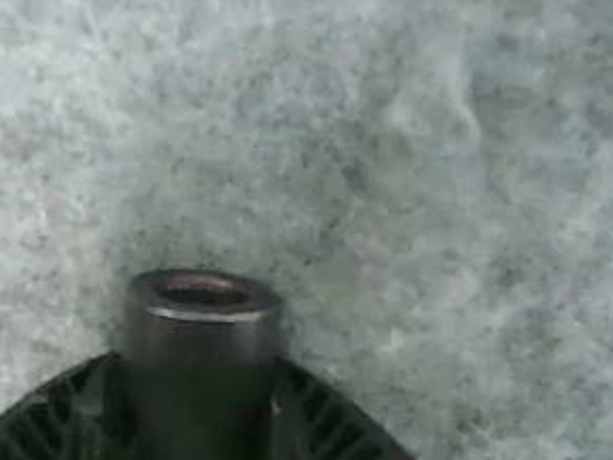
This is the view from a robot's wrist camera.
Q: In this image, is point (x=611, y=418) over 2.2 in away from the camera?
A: yes
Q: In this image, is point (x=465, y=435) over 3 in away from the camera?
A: yes
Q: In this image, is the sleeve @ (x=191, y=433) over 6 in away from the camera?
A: no
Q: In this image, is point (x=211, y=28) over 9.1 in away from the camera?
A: no
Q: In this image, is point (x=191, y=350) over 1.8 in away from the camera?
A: yes
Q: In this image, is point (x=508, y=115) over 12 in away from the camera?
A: no
